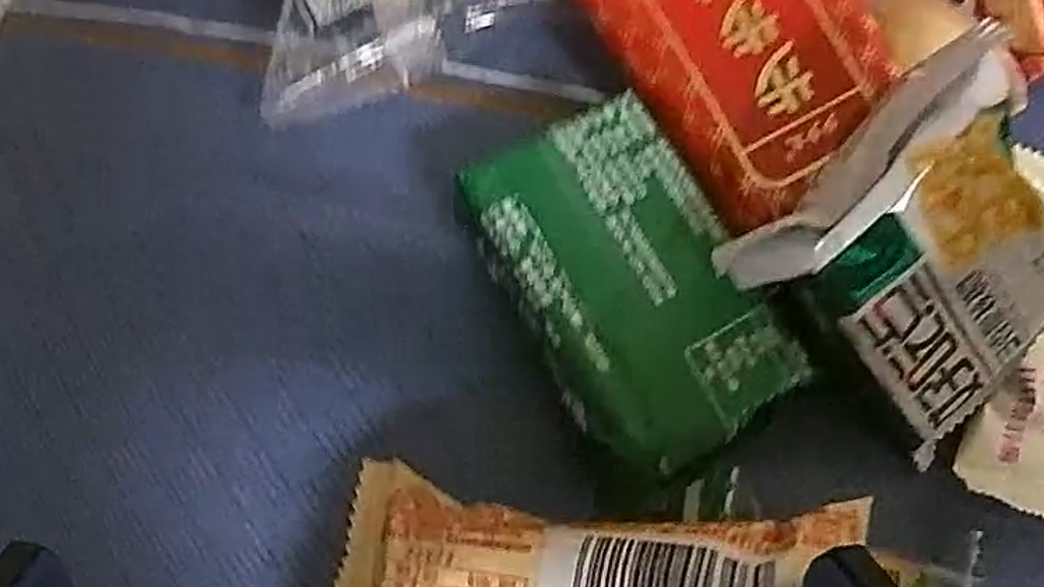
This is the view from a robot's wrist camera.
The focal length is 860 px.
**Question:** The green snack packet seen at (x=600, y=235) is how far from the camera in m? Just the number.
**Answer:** 0.160

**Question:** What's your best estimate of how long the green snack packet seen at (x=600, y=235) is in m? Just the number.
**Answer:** 0.068

